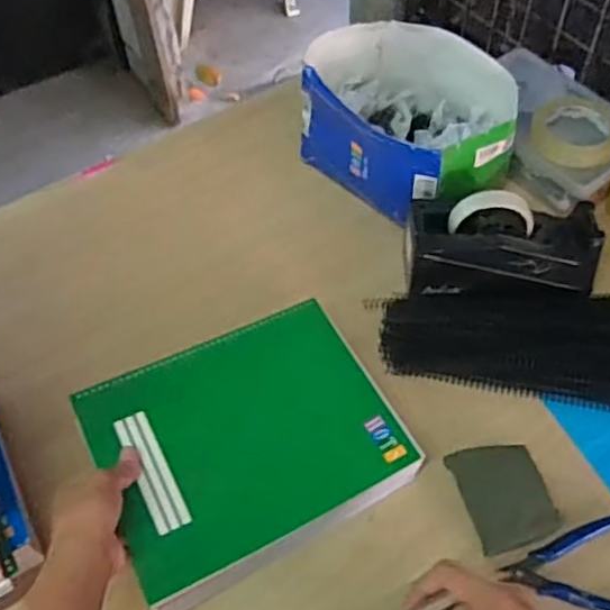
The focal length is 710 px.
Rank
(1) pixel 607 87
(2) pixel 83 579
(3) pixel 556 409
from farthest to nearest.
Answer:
(1) pixel 607 87 > (3) pixel 556 409 > (2) pixel 83 579

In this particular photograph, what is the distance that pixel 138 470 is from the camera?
24.25 inches

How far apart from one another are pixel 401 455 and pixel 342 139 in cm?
38.3

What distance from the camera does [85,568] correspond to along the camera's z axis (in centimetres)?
49.6

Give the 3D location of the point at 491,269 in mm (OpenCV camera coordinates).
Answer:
(198, -38, 734)

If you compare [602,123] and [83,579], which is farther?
[602,123]

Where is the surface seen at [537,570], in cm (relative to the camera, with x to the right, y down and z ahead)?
(20.3, 23.0, 61.1)

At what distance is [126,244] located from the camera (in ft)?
2.687

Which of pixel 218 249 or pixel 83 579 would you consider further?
pixel 218 249

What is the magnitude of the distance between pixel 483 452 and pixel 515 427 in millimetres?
54

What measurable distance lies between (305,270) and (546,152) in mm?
346

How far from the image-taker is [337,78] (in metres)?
0.896

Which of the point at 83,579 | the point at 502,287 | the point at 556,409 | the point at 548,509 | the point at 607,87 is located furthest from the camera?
the point at 607,87

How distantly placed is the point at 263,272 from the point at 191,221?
4.63 inches

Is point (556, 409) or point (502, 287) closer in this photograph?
point (556, 409)

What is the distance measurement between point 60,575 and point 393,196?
514mm

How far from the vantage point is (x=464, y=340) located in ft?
2.564

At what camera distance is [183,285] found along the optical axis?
30.67 inches

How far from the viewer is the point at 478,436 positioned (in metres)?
0.678

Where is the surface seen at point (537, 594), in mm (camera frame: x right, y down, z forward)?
(198, 245, 596)

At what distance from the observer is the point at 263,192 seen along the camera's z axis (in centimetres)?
89.1

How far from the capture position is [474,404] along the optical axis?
710mm

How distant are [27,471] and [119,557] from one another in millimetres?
211
